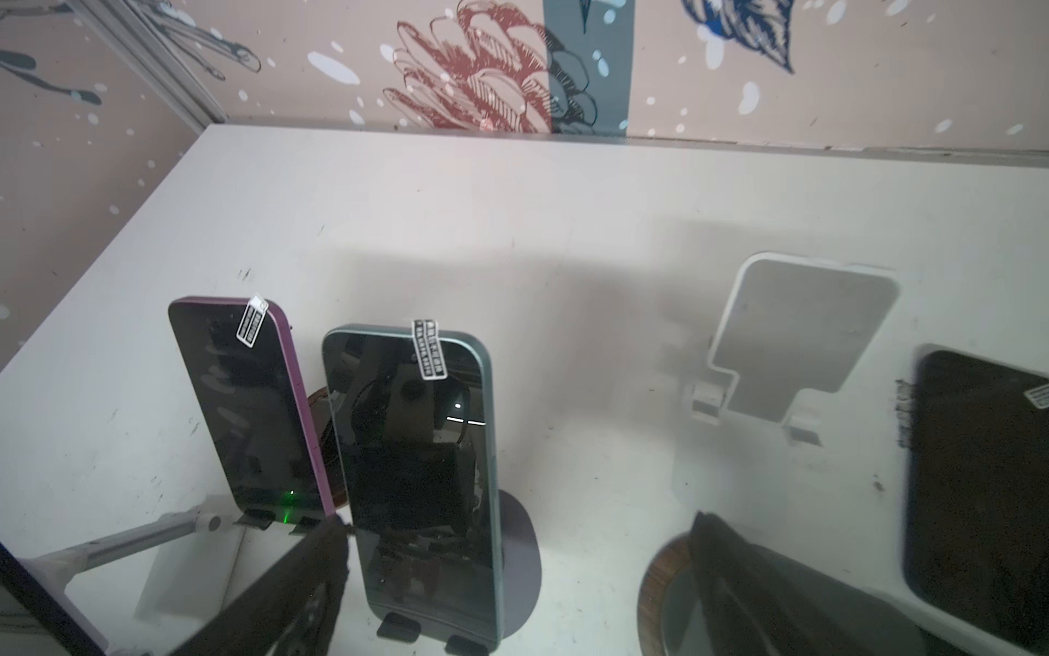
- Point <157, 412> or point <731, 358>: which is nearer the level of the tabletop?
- Point <157, 412>
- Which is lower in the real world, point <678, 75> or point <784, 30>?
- Point <678, 75>
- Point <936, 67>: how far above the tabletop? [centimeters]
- 4.8 cm
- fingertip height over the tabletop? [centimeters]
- 17.2 cm
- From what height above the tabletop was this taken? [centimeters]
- 27.9 cm
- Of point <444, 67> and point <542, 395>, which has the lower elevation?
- Point <542, 395>
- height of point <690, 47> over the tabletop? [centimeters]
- 6.3 cm
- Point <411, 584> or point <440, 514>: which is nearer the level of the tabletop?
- Point <411, 584>
